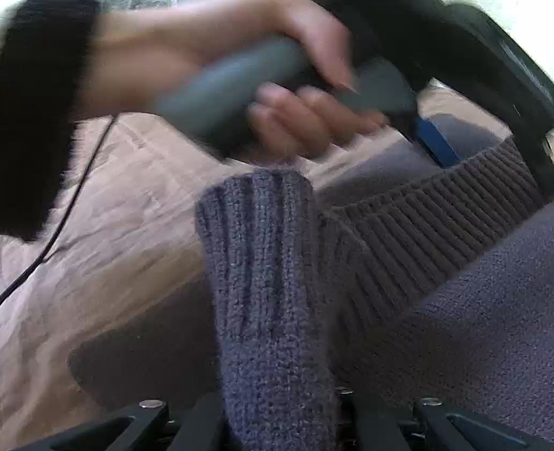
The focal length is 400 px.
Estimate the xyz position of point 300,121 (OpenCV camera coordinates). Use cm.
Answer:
(1.1, -5.0, 18.6)

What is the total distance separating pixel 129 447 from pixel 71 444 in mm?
15

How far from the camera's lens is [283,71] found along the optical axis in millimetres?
185

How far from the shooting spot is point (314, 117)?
0.619ft

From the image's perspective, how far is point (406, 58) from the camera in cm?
20.0

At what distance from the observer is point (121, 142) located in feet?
1.520

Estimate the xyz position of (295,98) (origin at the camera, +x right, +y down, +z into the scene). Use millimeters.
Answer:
(9, -61, 185)

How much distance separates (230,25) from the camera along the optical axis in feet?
0.592

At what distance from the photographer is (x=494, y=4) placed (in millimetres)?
635

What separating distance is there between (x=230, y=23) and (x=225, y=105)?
0.045m

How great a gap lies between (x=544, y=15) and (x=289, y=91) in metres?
0.746

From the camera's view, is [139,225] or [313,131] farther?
[139,225]

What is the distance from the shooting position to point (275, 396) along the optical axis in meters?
0.079

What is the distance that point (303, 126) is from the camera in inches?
7.40

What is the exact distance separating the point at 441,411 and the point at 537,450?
25 mm

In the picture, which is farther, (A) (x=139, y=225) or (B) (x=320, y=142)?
(A) (x=139, y=225)

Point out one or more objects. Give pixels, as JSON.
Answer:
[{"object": "ribbed hem", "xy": [443, 211]}]
